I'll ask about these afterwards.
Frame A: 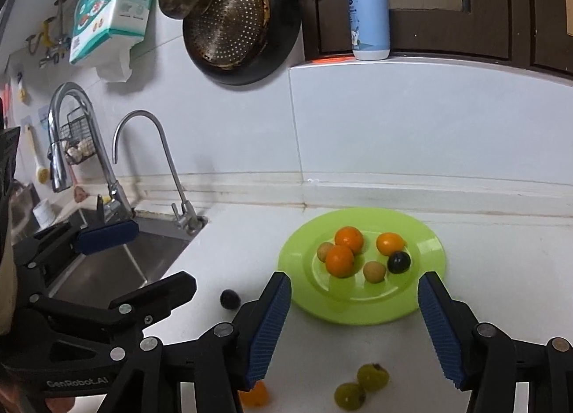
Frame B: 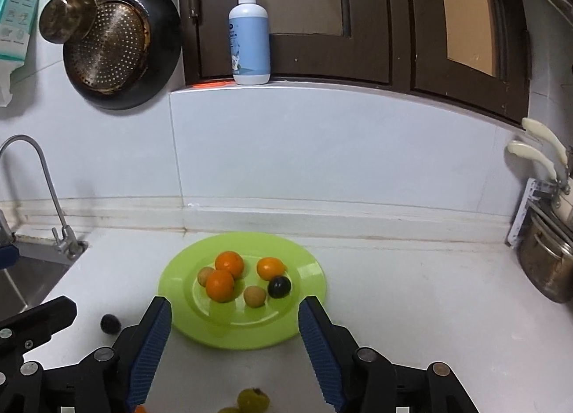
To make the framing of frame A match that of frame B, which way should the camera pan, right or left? right
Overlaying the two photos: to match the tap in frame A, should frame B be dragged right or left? right
